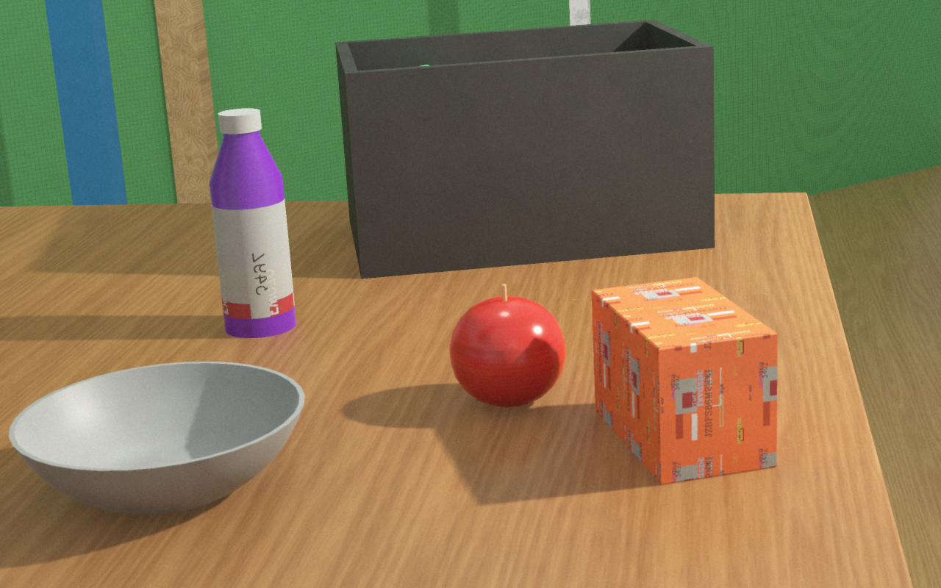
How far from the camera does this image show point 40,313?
46.66 inches

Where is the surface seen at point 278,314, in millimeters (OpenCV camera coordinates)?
(-141, 15, 1097)

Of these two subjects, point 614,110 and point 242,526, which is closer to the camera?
point 242,526

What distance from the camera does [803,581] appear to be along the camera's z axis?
2.302 ft

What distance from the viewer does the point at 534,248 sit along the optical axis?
4.069ft

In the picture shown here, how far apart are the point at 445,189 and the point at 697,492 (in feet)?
1.569

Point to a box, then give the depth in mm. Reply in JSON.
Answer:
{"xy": [685, 379], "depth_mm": 798}

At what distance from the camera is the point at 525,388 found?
0.908 meters

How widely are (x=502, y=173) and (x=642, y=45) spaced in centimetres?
26.0

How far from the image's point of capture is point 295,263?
1.286 m

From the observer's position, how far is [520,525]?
0.775 metres

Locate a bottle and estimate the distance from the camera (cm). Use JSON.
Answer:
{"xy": [251, 231], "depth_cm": 107.2}

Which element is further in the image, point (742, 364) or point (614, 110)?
point (614, 110)

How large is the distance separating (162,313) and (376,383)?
0.838 feet

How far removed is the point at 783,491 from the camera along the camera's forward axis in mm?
797

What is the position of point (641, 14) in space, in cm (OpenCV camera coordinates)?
(51.2, -83.8, 445.6)

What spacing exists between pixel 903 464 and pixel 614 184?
1.869m

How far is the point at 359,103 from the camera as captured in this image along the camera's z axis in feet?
3.895

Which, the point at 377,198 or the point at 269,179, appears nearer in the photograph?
the point at 269,179
